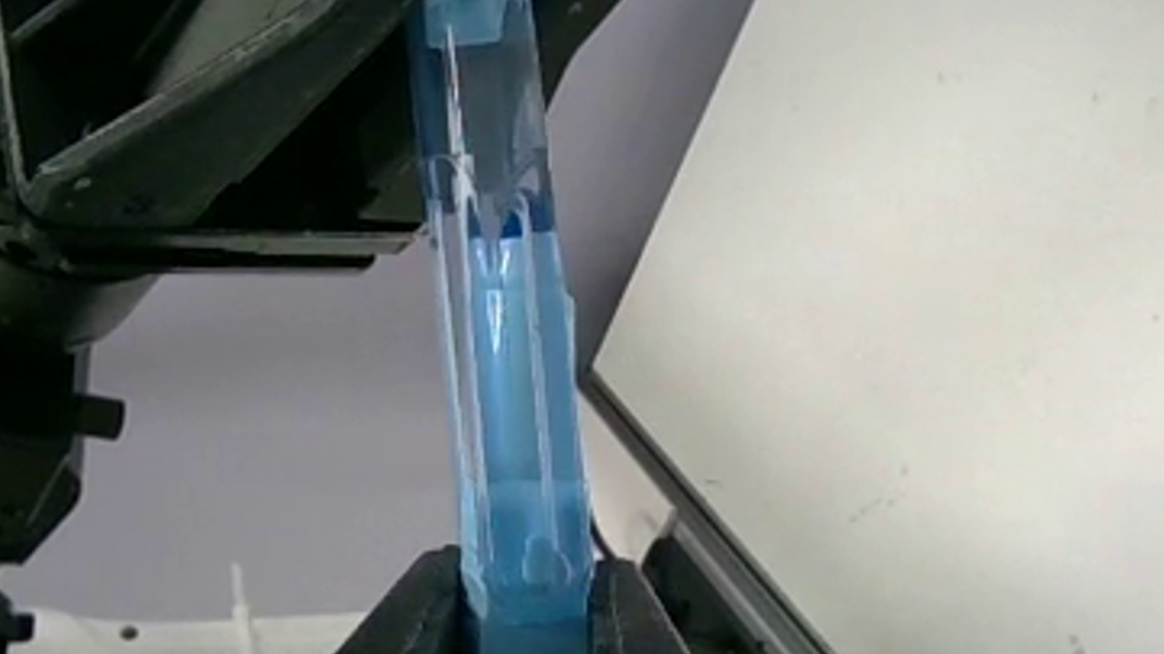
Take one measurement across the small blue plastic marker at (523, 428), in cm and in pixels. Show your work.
Physical size: about 1.2 cm
Opposite edges: (457, 432), (579, 425)
Apparent size = sqrt((579 - 457)^2 + (432 - 425)^2) = 122 px
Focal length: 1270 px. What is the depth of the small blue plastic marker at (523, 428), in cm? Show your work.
Depth = focal length * physical size / apparent size = 1270 * 1.2 / 122 = 12.5 cm
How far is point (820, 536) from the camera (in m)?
0.606
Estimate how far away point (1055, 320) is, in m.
0.508
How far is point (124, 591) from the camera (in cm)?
80.5
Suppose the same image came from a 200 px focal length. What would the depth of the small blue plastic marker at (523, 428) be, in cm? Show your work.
Depth = focal length * physical size / apparent size = 200 * 1.2 / 122 = 2.0 cm
